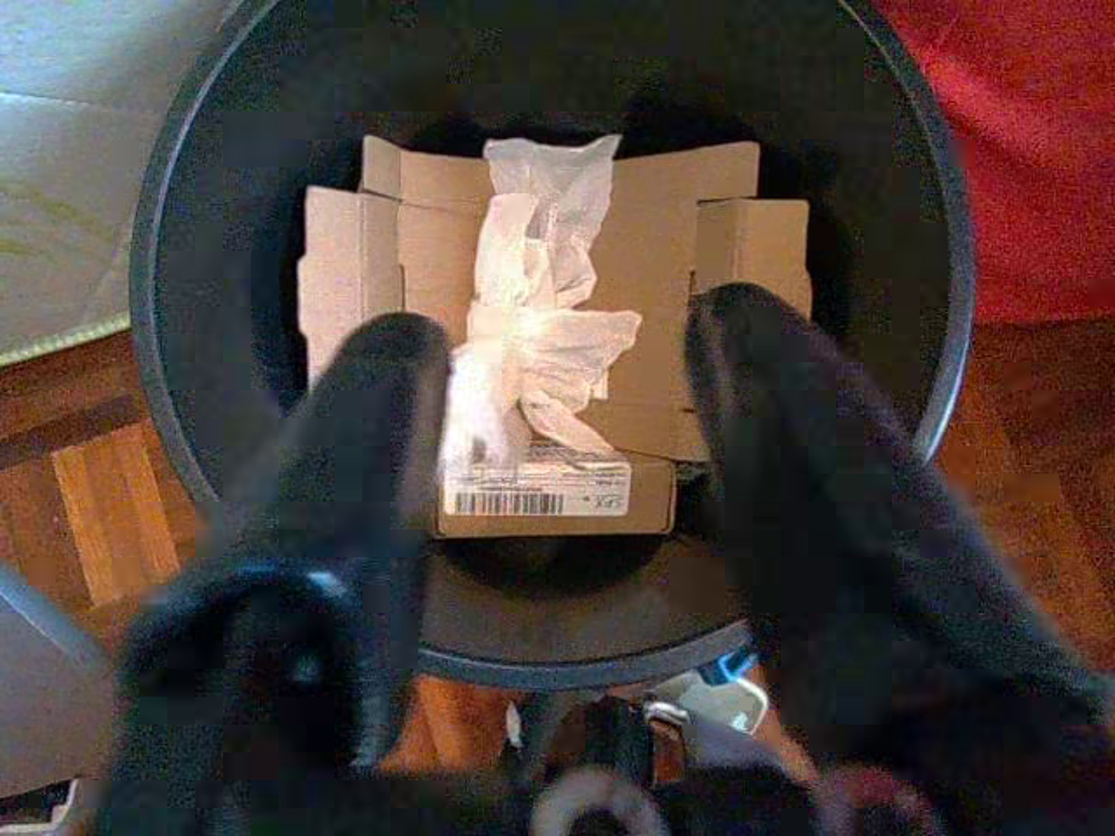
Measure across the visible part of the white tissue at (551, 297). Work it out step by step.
True span ~ 13.5 cm
Endpoints: (534, 430), (572, 148)
Span in the image = sqrt((572 - 534)**2 + (430 - 148)**2) = 285 px
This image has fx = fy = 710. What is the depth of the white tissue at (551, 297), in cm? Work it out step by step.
Distance = focal length * true span / span in the image = 710 * 13.5 / 285 = 33.6 cm
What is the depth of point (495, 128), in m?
0.335
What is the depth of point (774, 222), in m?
0.296
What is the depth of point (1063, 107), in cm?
24.9
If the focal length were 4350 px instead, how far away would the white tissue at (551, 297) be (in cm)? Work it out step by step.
Distance = focal length * true span / span in the image = 4350 * 13.5 / 285 = 206.1 cm
